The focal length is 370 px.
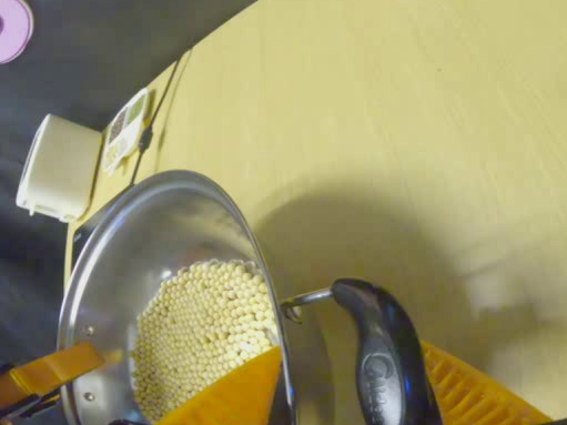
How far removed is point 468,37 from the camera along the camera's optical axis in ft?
0.819

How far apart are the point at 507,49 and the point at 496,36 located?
0.069 ft

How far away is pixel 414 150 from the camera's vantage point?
0.263m

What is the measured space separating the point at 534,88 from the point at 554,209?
0.359ft

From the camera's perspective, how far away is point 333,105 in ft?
1.086

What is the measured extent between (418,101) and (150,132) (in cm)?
43.1

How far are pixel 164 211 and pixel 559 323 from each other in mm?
278

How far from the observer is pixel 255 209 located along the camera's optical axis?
0.363m

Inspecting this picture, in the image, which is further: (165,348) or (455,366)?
(165,348)

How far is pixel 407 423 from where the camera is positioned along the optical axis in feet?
0.261

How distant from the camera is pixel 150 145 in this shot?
1.929ft

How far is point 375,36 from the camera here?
12.60 inches

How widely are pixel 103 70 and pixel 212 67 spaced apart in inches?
10.94

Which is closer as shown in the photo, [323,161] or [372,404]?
[372,404]

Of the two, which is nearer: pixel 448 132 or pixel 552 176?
pixel 552 176

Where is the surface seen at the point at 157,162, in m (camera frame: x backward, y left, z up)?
(-0.552, 0.209, 0.089)

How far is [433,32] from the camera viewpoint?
27.5 cm

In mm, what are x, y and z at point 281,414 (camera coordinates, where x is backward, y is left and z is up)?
(-93, 4, -70)

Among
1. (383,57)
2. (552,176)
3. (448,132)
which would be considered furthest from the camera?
(383,57)

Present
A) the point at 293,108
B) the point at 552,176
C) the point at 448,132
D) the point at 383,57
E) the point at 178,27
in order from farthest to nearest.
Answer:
the point at 178,27 > the point at 293,108 > the point at 383,57 > the point at 448,132 > the point at 552,176

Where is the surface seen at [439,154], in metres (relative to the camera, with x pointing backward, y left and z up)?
(-0.248, -0.117, 0.050)

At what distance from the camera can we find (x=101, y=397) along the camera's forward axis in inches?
9.99

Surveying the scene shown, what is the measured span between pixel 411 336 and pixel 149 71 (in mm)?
731
